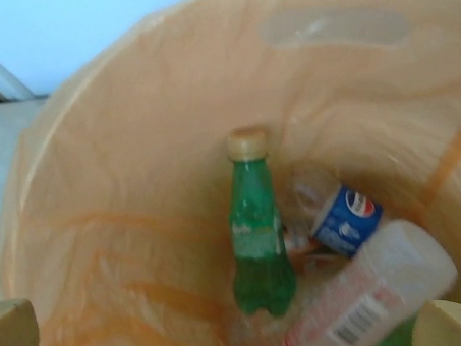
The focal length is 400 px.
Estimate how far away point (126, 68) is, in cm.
23.4
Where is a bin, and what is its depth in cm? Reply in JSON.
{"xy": [398, 75], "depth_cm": 24.6}
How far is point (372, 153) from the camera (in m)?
0.333
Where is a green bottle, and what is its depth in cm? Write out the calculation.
Location: (264, 279)
Opposite edges: (255, 129), (266, 309)
Size in pixels = √((266 − 255)² + (309 − 129)²) = 180 px
Actual size ≈ 15.3 cm
Distance from the camera = focal length × actual size / size in pixels = 400 × 15.3 / 180 = 34.0 cm
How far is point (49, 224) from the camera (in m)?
0.206
